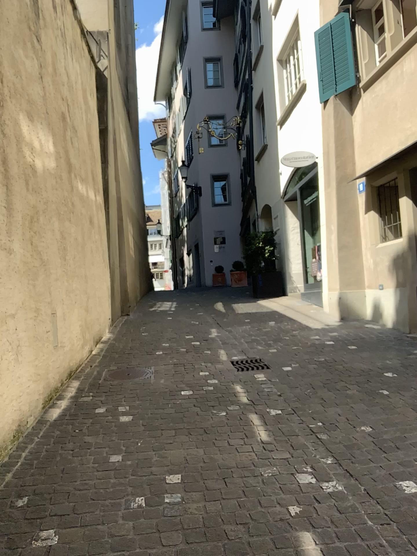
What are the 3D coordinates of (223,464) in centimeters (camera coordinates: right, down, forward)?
(9, 112, 278)

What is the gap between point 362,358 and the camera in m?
4.97

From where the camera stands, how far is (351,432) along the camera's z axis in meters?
3.23

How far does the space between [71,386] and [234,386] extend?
149 cm

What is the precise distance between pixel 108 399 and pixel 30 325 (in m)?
0.93

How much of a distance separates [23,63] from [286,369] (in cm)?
379

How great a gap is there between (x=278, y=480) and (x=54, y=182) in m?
3.53

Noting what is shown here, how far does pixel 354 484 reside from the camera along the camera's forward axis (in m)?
2.57

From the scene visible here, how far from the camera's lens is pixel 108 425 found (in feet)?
11.2

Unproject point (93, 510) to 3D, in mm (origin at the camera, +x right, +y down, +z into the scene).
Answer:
(-578, 1166, 2328)

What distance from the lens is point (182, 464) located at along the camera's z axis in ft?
9.13

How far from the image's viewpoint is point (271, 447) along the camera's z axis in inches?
119

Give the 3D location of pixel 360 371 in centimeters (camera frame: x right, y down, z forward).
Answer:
(147, 92, 454)

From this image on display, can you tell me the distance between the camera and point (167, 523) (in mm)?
2211

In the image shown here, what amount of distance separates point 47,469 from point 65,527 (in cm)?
64

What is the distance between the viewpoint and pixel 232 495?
8.03 feet

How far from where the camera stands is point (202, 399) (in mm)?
3969
